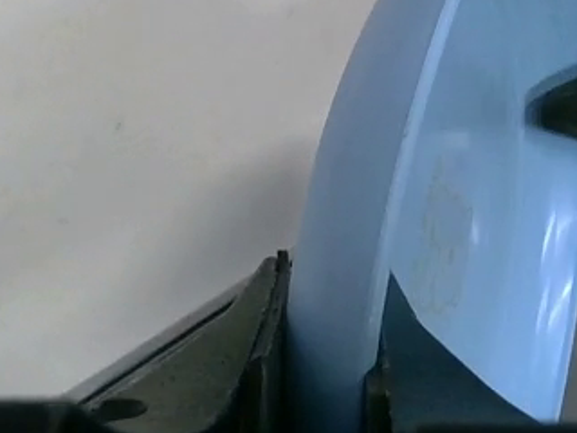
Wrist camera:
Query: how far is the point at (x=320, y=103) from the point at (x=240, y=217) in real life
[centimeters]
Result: ~10 cm.
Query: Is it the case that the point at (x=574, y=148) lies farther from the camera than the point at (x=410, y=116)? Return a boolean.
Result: True
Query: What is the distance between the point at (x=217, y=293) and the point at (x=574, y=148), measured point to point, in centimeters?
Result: ~23 cm.
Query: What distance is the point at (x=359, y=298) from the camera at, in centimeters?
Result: ~10 cm.
